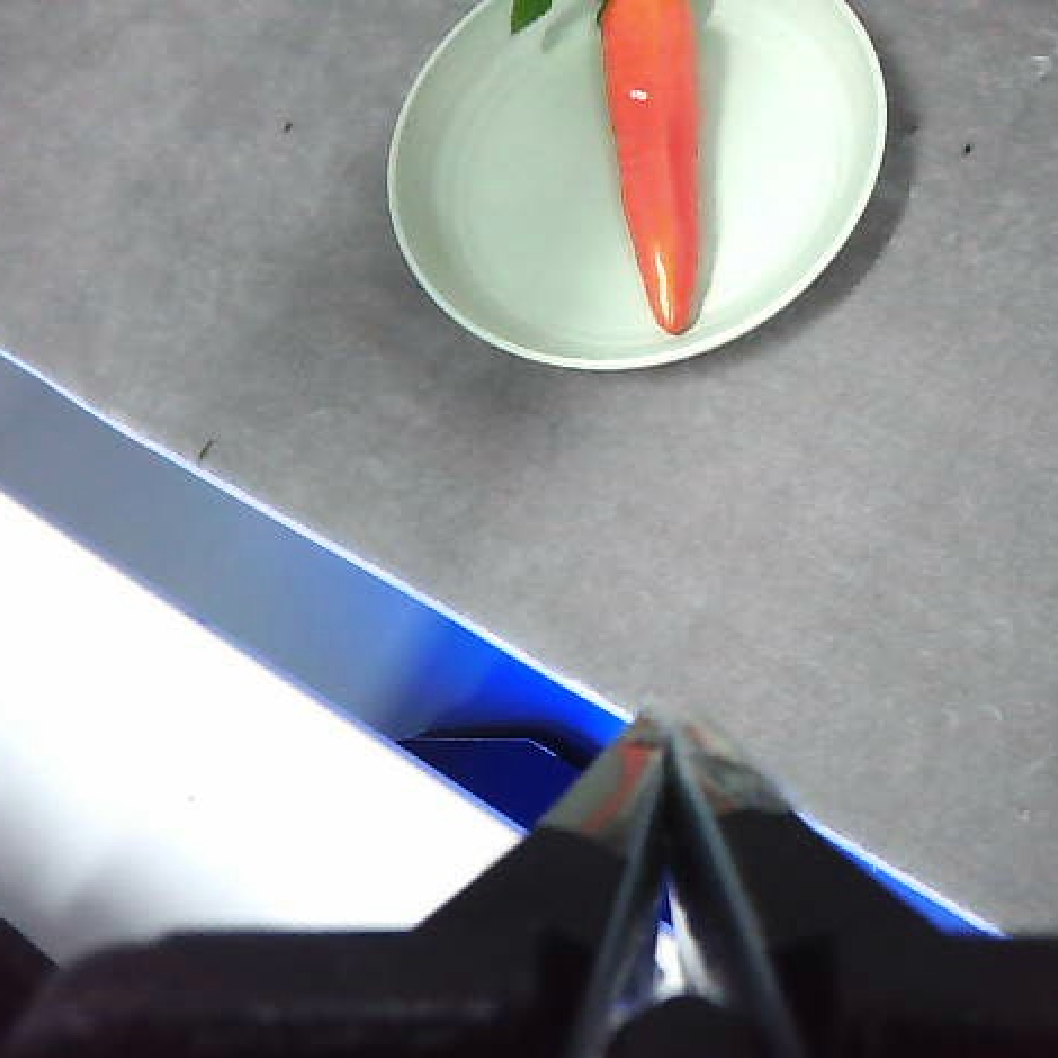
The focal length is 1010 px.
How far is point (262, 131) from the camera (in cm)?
45.3
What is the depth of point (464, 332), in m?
0.407
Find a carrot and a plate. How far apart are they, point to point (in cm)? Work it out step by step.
Carrot: pixel (649, 34), depth ≈ 38.5 cm
Plate: pixel (505, 208), depth ≈ 41.9 cm
Difference in the image plane ≈ 8.1 cm
Depth difference = 41.9 − 38.5 = 3.4 cm
Total distance = √(difference in the image plane² + depth difference²) = √(8.1² + 3.4²) = 8.8 cm
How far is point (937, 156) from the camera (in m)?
0.391
